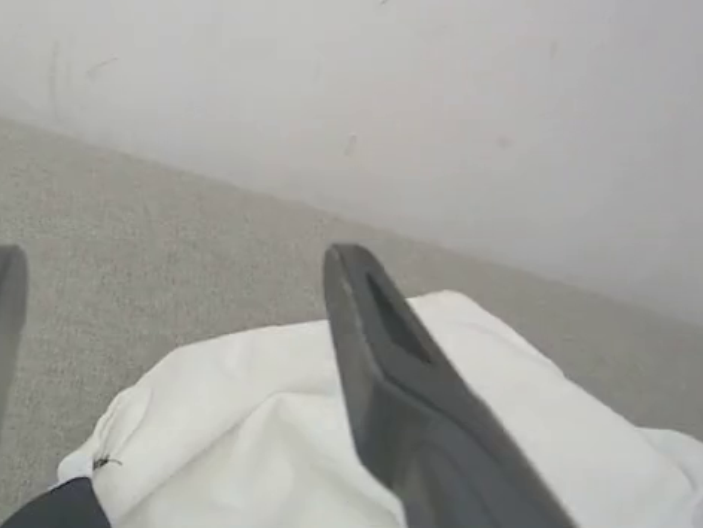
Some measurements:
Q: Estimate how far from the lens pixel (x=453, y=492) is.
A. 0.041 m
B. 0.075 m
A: B
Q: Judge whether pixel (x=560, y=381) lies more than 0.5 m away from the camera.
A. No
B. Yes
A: A
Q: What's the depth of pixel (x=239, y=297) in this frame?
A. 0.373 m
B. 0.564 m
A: A
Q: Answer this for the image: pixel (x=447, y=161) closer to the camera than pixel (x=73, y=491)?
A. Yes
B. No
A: B
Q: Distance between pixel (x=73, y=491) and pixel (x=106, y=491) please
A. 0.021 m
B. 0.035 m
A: A
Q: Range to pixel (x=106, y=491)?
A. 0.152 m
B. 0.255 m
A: B
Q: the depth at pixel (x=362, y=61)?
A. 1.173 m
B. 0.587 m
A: B
